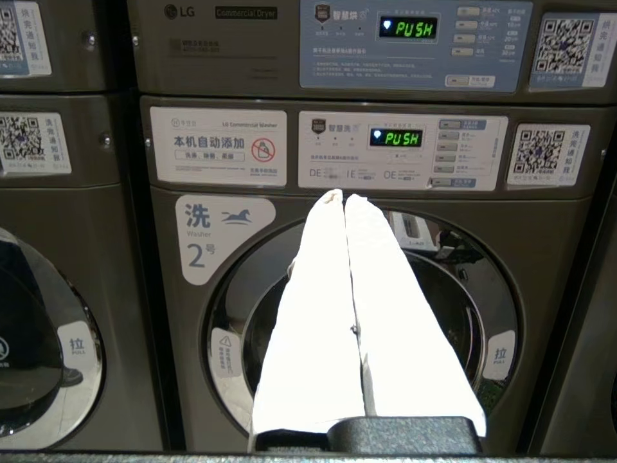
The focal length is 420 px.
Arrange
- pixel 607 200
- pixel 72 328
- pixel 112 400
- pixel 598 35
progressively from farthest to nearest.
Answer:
1. pixel 112 400
2. pixel 72 328
3. pixel 607 200
4. pixel 598 35

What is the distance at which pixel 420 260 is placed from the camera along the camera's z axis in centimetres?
66.2

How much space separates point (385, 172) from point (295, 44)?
0.205 m

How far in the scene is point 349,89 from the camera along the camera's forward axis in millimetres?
552

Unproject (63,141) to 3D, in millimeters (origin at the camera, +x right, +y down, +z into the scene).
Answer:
(-348, -128, 599)

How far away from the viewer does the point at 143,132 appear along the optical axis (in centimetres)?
61.0

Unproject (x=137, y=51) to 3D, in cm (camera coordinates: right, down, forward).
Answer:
(-22.7, -23.8, 56.0)

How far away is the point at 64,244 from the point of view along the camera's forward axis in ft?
2.180

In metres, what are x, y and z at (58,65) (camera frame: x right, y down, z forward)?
(-0.334, -0.220, 0.562)

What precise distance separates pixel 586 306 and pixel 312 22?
0.628m

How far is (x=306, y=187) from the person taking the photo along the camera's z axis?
1.983 feet

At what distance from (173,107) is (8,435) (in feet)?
2.389

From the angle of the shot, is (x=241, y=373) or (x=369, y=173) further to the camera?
(x=241, y=373)

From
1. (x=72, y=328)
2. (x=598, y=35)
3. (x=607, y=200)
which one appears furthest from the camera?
(x=72, y=328)

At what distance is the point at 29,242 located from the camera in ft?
2.169

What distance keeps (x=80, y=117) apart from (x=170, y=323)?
362 millimetres

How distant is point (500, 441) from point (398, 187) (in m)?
0.575

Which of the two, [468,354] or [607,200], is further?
[468,354]

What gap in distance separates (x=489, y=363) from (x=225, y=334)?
457 mm

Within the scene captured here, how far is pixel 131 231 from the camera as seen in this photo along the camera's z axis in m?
0.685

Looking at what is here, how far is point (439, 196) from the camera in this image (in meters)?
0.610

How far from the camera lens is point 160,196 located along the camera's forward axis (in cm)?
62.8

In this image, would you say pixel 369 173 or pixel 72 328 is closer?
pixel 369 173
